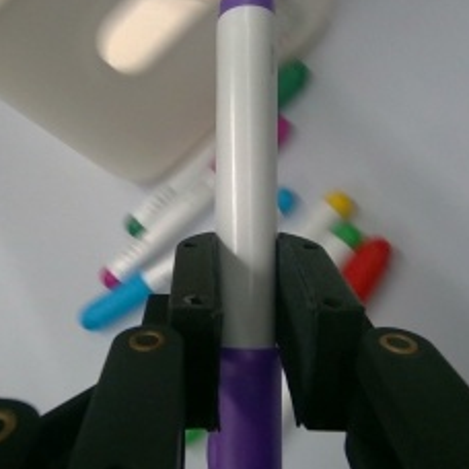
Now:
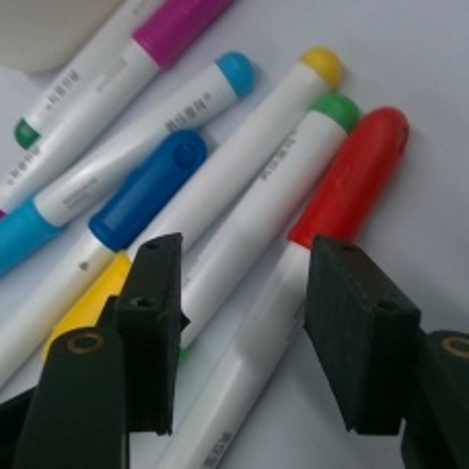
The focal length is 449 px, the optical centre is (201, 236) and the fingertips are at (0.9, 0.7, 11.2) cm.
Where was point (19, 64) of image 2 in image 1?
[129, 174]
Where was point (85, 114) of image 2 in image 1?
[178, 219]
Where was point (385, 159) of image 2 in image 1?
[376, 270]
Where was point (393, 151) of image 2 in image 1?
[381, 265]
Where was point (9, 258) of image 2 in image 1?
[122, 313]
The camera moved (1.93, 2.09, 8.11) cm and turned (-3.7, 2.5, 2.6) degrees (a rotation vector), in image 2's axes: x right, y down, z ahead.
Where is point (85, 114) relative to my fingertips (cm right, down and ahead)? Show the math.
Same point in image 1: (178, 219)
Lens distortion: small
With the camera's turn undone = (178, 219) rotated by (3.7, -2.5, -2.6) degrees = (157, 191)
Shift in y = 191 - 114 = 77 px
Pixels from centre = 191 - 236 = -45 px
Depth = (focal length * move down - pixels from centre * move ahead) / shift = (449 * 2.09 - (-45) * 8.11) / 77 = (938.41 - (-364.95)) / 77 = 1303.36 / 77 = 16.9 cm
Right of the camera = (x - centre x) * depth / focal length = (85 - 201) * 16.9 / 449 = -4.4 cm
Down from the camera = (y - centre y) * depth / focal length = (114 - 236) * 16.9 / 449 = -4.6 cm
Offset = (right, down, depth) - fingertips = (-4.4, -4.6, 16.9) - (0.9, 0.7, 11.2) = (-5.3, -5.3, 5.7) cm
Is that point where the fingertips would close? no
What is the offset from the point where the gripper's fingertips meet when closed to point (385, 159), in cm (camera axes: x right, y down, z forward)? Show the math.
Same point in image 1: (376, 270)
Lens distortion: small
With the camera's turn undone = (376, 270) rotated by (3.7, -2.5, -2.6) degrees = (354, 233)
Shift in y = 233 - 159 = 74 px
Pixels from centre = 233 - 236 = -3 px
Depth = (focal length * move down - pixels from centre * move ahead) / shift = (449 * 2.09 - (-3) * 8.11) / 74 = (938.41 - (-24.33)) / 74 = 962.74 / 74 = 13.0 cm
Right of the camera = (x - centre x) * depth / focal length = (385 - 201) * 13.0 / 449 = 5.3 cm
Down from the camera = (y - centre y) * depth / focal length = (159 - 236) * 13.0 / 449 = -2.2 cm
Offset = (right, down, depth) - fingertips = (5.3, -2.2, 13.0) - (0.9, 0.7, 11.2) = (4.4, -2.9, 1.8) cm
Is that point where the fingertips would close? no
